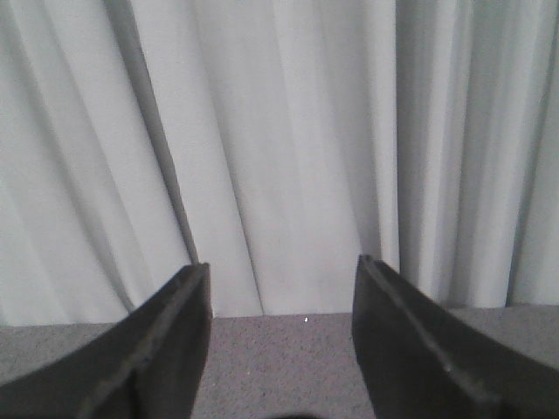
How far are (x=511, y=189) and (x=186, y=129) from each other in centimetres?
46.8

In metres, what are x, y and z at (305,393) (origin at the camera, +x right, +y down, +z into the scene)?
(0.035, 0.280, 0.595)

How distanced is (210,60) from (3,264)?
49.0 centimetres

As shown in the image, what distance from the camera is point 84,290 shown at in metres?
0.727

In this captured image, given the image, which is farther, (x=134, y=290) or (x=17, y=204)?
(x=134, y=290)

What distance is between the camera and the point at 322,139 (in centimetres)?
59.5

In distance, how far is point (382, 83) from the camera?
22.37 inches

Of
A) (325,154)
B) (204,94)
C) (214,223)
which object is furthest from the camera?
(214,223)

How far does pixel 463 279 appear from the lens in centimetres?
73.2

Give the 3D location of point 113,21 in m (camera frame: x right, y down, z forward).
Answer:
(-0.215, -0.218, 0.559)

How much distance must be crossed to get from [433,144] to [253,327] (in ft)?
1.340

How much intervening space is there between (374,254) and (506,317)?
0.228m

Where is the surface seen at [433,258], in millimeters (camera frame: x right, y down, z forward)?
(248, 111, 696)

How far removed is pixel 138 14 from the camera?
0.515 metres

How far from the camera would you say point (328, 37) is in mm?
554

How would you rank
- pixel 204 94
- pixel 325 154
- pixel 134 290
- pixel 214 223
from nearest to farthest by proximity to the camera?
pixel 204 94 → pixel 325 154 → pixel 214 223 → pixel 134 290

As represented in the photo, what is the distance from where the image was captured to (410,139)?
63.5cm

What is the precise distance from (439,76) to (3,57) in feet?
1.886

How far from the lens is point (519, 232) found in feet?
2.304

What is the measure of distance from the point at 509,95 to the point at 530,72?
38 millimetres

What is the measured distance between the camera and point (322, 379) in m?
0.614

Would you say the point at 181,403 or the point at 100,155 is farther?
the point at 100,155

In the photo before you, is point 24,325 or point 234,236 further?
point 24,325
